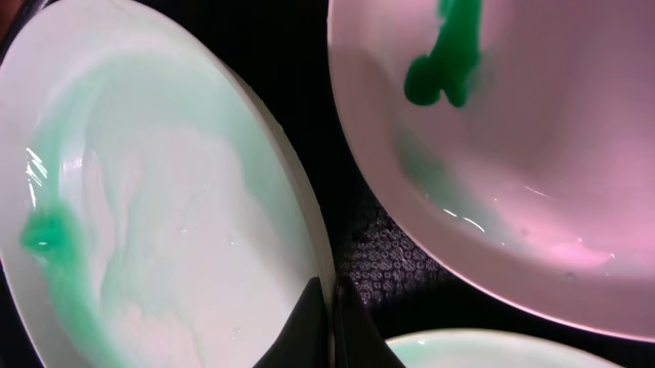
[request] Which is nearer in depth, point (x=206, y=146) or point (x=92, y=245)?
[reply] Point (x=206, y=146).
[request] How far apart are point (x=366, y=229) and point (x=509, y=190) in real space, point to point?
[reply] 0.056 meters.
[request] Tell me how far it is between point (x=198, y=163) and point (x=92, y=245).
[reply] 0.078 meters.
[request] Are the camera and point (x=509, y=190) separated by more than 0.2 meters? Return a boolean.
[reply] False
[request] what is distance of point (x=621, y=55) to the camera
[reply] 0.108 meters.
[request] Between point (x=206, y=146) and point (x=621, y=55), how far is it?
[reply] 0.149 meters.
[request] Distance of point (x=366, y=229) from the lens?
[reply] 0.140 meters.
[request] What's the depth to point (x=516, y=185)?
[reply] 0.122 meters.
